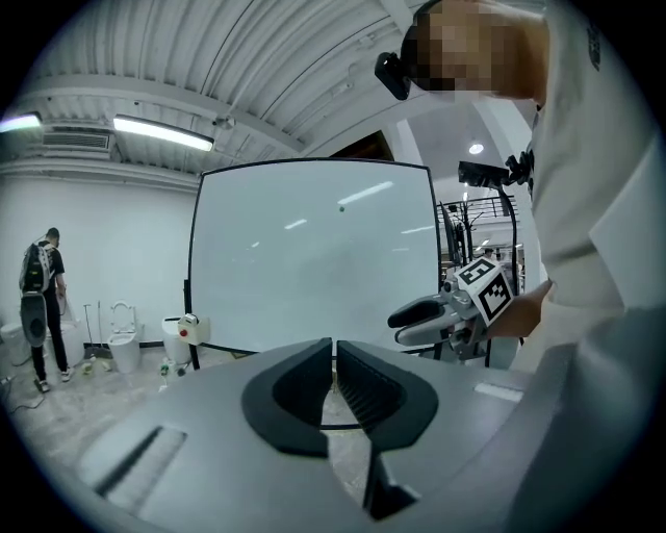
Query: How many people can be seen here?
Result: Two
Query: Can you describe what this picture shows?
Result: A fisheye view over a gripper's dark jaws shows a large room with a blank whiteboard, a person close by on the right next to a device with black-and-white square markers, and another person with a backpack near some toilets on the left.
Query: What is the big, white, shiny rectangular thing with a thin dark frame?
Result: A whiteboard
Query: Please compare the board at x=311, y=259 and point x=219, y=152 and say which is nearer to the camera.
Result: The board at x=311, y=259.
